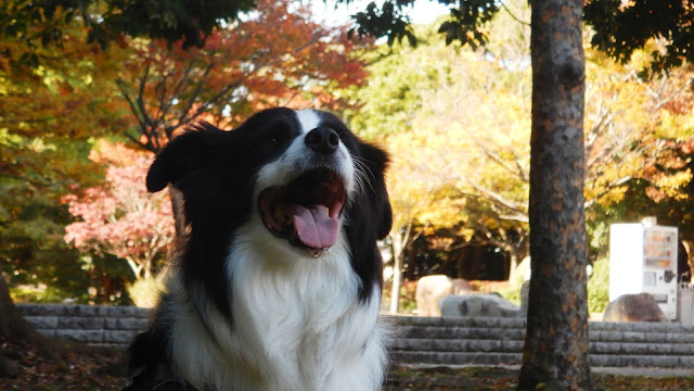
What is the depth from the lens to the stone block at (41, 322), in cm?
953.1
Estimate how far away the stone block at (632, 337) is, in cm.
1139.1
